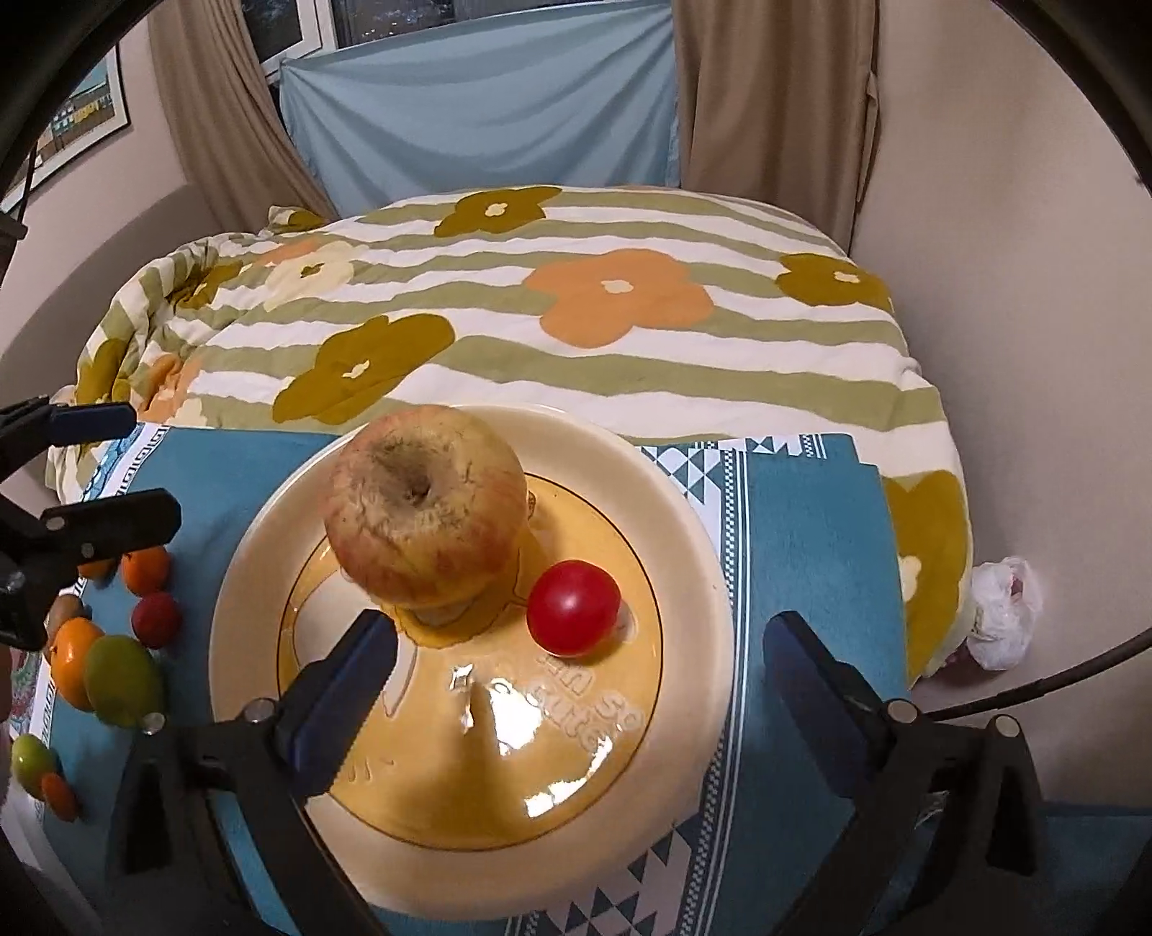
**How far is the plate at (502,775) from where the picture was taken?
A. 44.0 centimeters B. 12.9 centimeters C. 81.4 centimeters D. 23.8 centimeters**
B

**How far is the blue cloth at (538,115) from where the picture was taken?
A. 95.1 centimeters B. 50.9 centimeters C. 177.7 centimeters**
A

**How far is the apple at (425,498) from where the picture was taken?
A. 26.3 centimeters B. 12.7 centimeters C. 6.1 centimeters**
B

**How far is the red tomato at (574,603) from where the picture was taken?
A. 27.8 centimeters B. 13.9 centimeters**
B

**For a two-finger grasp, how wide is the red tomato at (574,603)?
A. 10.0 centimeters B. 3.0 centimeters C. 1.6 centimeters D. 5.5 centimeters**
B

